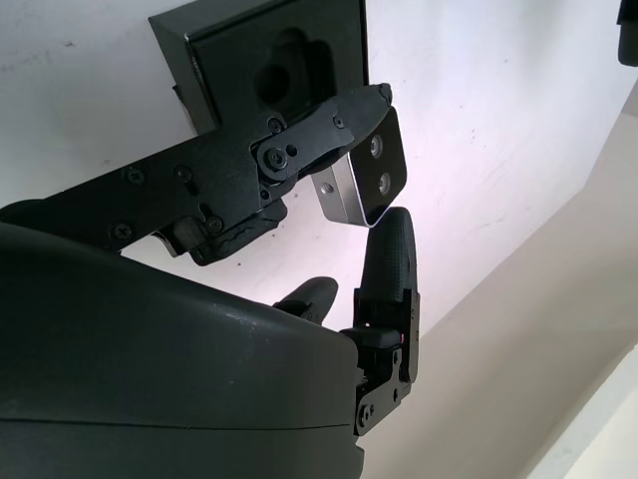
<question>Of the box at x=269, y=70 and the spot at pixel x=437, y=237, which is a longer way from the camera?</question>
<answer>The spot at pixel x=437, y=237.</answer>
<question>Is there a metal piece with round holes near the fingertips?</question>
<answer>Yes, there is.</answer>
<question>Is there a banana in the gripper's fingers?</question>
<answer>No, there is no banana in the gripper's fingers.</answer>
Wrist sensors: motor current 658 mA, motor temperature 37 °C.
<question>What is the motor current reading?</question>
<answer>It is 658 mA.</answer>
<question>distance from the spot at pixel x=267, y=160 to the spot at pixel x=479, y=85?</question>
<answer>They're about 33.3 cm apart.</answer>
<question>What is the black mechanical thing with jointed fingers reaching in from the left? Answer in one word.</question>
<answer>Gripper</answer>
